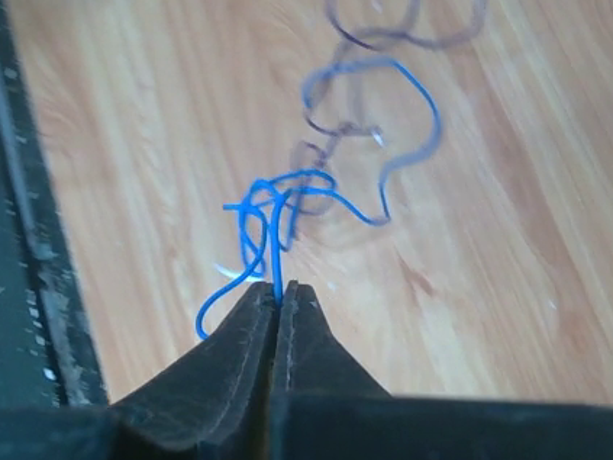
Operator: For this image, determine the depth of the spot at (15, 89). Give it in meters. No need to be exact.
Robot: Roughly 0.43 meters from the viewpoint.
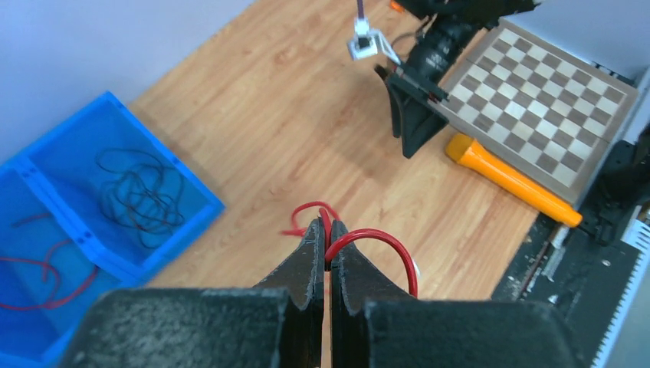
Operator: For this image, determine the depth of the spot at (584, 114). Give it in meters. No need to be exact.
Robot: Roughly 0.59 meters from the viewpoint.
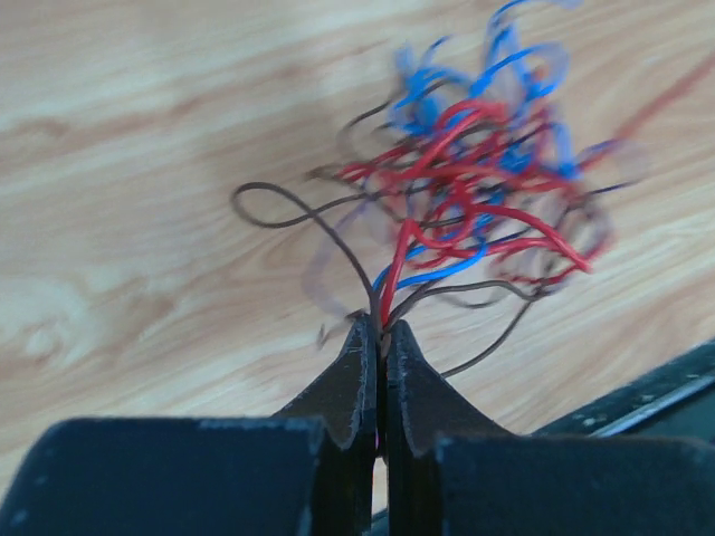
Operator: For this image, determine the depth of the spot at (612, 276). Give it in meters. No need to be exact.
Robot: Roughly 0.30 meters from the viewpoint.
